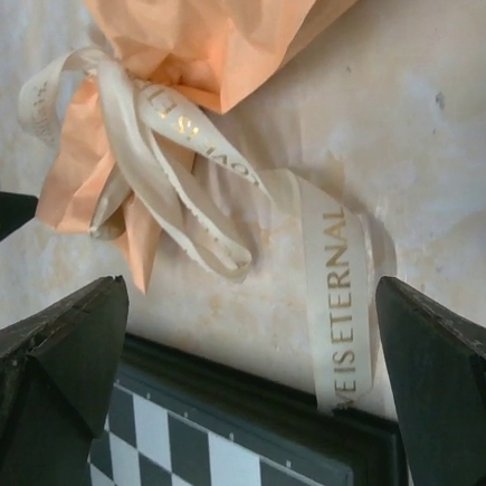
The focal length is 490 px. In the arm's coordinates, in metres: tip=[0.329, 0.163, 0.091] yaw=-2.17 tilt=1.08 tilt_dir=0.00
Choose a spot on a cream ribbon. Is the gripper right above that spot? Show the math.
Cream ribbon: at (146, 111)
Where the gripper would land: (382, 263)
Offset right in the picture ≈ -0.092 m
Offset up in the picture ≈ 0.068 m
Picture right, in the arm's axes = (cos(yaw), sin(yaw)) = (cos(-2.17), sin(-2.17)) = (-0.564, -0.826)
Picture up, in the arm's axes = (-sin(yaw), cos(yaw)) = (0.826, -0.564)
Move = offset right · picture right + offset up · picture up = -0.092 · (-0.564, -0.826) + 0.068 · (0.826, -0.564) = (0.108, 0.038) m
Goal = tip + move = (0.329, 0.163) + (0.108, 0.038) = (0.437, 0.201) m
Length of the move = √(0.108² + 0.038²) = 0.114 m
Lined up (within 0.02 m)? 0.114 ≥ 0.02, so no
